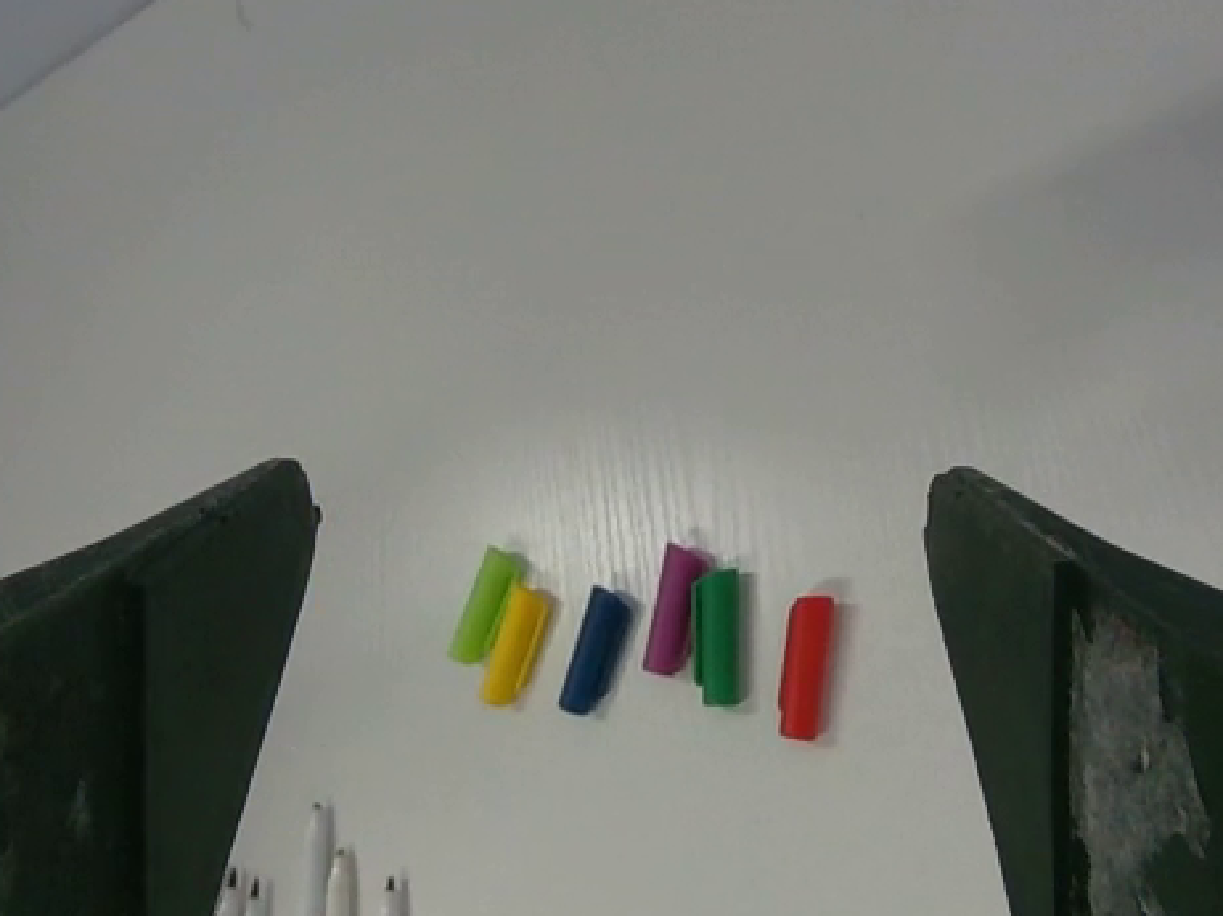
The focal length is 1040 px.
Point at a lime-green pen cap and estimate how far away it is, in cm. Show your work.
Pixel: (498, 570)
Edges: (463, 663), (506, 555)
Size in the image = √((506 - 463)² + (663 - 555)²) = 116 px
True size ≈ 4.2 cm
Distance from the camera = focal length × true size / size in the image = 1040 × 4.2 / 116 = 37.7 cm
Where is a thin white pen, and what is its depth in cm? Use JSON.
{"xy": [316, 848], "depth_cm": 39.2}
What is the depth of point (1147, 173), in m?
0.300
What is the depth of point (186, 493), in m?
0.498
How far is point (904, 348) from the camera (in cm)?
32.5
